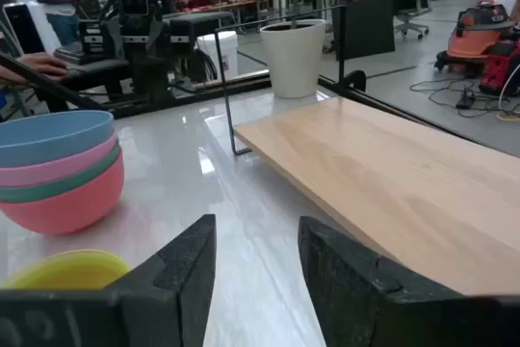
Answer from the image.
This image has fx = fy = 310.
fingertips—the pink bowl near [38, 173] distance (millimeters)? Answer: 265
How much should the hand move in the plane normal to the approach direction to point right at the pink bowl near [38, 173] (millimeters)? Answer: 191 to the left and 46 down
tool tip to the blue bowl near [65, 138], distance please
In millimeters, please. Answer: 260
